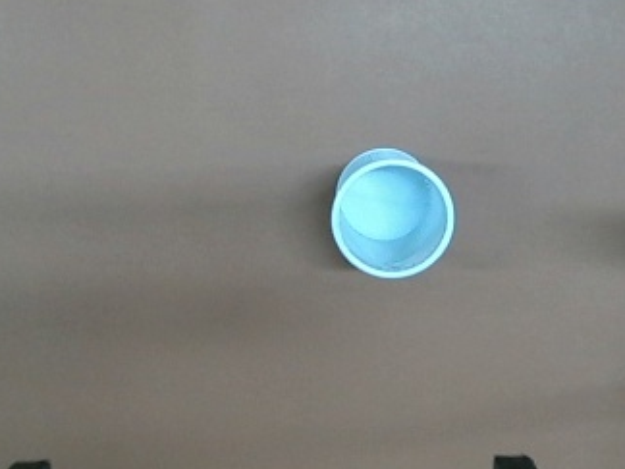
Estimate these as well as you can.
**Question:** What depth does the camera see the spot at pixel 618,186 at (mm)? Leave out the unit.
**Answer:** 634

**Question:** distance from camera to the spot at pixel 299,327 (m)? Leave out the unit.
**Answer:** 0.669

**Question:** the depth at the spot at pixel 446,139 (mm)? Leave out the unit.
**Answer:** 631

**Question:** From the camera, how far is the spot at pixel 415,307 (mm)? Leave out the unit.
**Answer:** 662

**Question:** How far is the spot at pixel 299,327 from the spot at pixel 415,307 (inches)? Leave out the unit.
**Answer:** 4.1

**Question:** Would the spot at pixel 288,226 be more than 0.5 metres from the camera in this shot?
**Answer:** Yes

